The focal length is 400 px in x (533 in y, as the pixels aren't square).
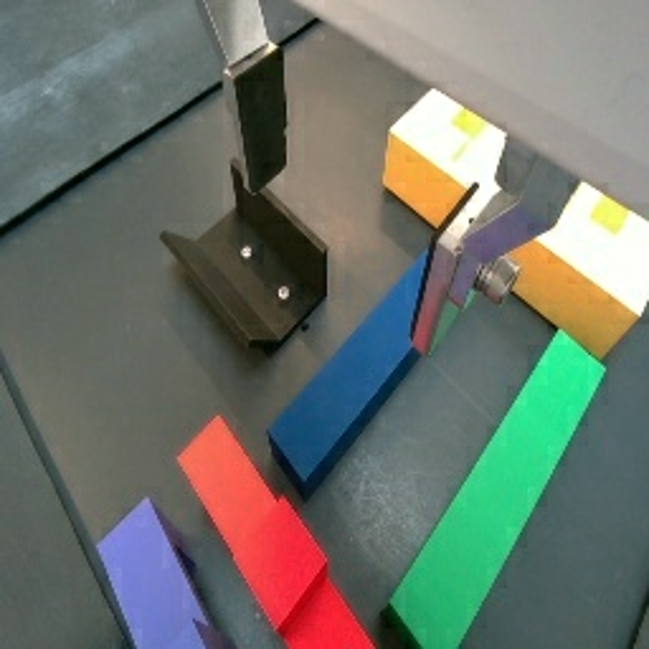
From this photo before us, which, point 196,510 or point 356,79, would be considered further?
point 356,79

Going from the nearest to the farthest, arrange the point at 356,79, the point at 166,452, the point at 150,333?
the point at 166,452 → the point at 150,333 → the point at 356,79

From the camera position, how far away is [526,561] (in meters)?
0.263

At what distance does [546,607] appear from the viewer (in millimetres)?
251

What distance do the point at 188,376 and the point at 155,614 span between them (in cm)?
15.3

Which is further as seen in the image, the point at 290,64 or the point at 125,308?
the point at 290,64

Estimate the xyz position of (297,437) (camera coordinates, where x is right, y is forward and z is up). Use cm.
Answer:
(-1.3, 26.2, -5.6)

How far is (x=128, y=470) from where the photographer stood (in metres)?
0.290

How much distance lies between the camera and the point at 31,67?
39.0cm

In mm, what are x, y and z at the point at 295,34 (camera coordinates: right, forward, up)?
(-30, 543, 301)

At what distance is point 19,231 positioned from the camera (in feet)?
1.285

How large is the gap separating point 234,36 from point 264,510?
0.554 feet

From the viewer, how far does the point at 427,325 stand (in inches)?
5.24

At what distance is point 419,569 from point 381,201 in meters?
0.268

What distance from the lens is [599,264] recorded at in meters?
0.298

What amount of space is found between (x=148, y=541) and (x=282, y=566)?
82 mm

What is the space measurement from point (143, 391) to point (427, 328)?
258 mm

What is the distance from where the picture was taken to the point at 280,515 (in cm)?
18.0

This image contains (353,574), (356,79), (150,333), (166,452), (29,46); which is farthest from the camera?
(356,79)

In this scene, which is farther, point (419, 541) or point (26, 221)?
point (26, 221)

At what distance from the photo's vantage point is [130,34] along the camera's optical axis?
0.435 m

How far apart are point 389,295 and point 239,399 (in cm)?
13.3

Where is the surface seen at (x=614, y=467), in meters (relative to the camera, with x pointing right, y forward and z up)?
(0.219, 0.288, -0.079)
